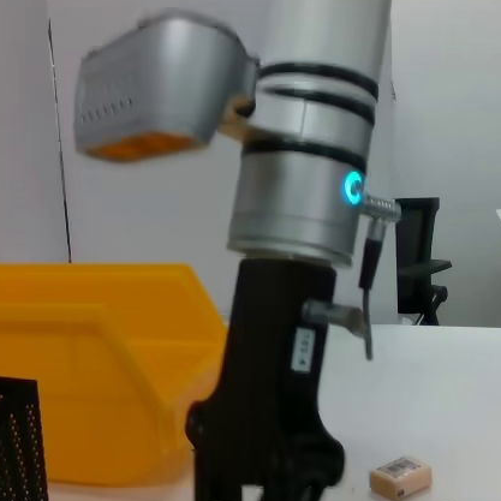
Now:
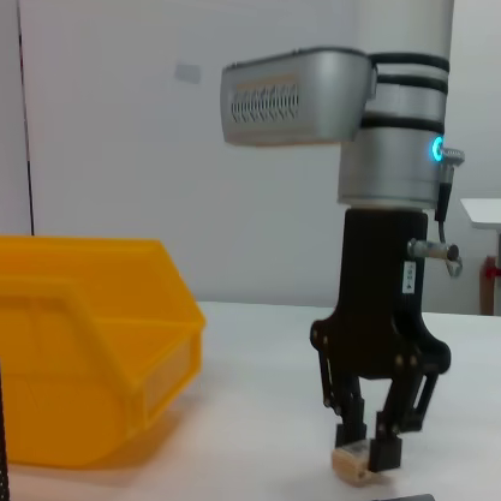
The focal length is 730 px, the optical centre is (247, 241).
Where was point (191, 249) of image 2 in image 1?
[222, 270]
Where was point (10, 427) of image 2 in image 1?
[50, 447]
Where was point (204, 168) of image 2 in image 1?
[233, 191]
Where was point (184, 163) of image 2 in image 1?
[213, 187]
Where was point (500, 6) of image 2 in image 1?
out of view
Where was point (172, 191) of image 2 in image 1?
[202, 214]
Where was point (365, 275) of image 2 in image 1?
moved
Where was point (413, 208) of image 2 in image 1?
moved
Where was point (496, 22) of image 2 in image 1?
out of view
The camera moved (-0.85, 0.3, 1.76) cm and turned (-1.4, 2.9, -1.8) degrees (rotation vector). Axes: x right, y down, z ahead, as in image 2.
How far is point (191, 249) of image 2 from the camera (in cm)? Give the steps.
In image 1: (222, 270)
Lens distortion: small
With the camera's turn undone = (222, 270) rotated by (1.4, -2.9, 1.8) degrees = (184, 251)
Shift in x = 184 − 191 = -7 px, too small to triangulate
Estimated depth ≈ 86.2 cm
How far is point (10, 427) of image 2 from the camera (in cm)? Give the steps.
In image 1: (50, 447)
Lens distortion: small
With the camera's turn undone = (50, 447) rotated by (1.4, -2.9, 1.8) degrees = (5, 424)
Shift in x = 5 − 10 = -5 px, too small to triangulate
Estimated depth ≈ 45.2 cm
